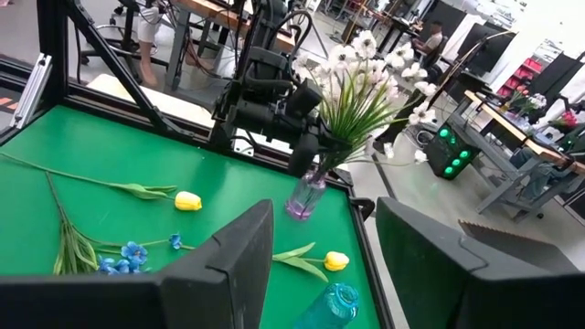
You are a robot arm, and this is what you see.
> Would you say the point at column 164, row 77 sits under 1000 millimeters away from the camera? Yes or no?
no
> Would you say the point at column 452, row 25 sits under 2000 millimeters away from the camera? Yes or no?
no
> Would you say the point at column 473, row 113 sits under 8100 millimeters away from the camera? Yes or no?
yes
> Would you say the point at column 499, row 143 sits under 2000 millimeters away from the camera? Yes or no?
no
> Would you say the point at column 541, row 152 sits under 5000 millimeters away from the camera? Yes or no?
yes
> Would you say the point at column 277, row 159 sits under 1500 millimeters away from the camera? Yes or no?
yes
